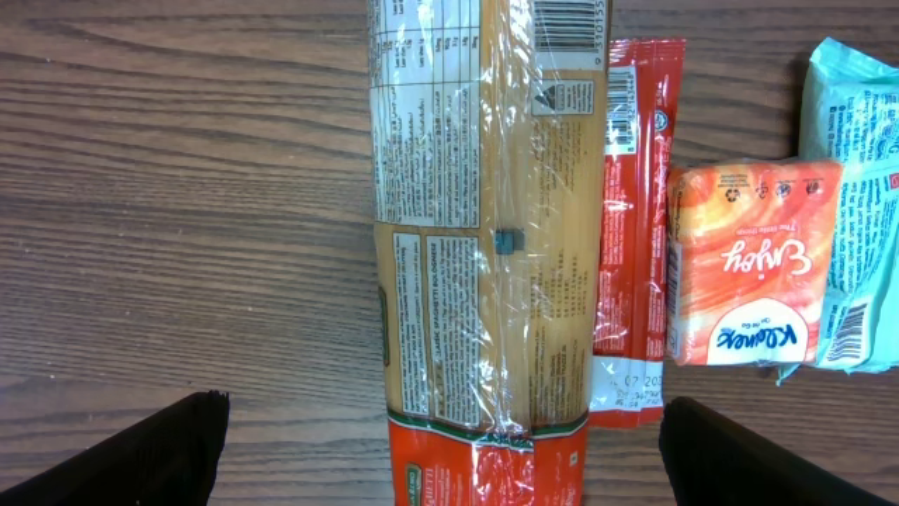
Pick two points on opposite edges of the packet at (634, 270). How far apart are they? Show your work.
Actual span ≈ 15.6 cm
Edge pixels: (626, 426), (648, 40)
Span in pixels = √((648 − 626)² + (426 − 40)²) = 387 px
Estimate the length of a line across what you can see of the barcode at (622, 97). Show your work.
Actual span ≈ 3.1 cm
Edge pixels: (622, 68), (622, 153)
Span in pixels = 153 − 68 = 85 px
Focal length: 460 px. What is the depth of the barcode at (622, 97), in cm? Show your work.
Depth = focal length × actual span / span in pixels = 460 × 3.1 / 85 = 16.8 cm
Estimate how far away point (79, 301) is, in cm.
21.2
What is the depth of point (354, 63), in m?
0.179
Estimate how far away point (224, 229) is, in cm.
19.8
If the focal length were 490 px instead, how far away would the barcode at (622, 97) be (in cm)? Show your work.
Depth = focal length × actual span / span in pixels = 490 × 3.1 / 85 = 17.9 cm
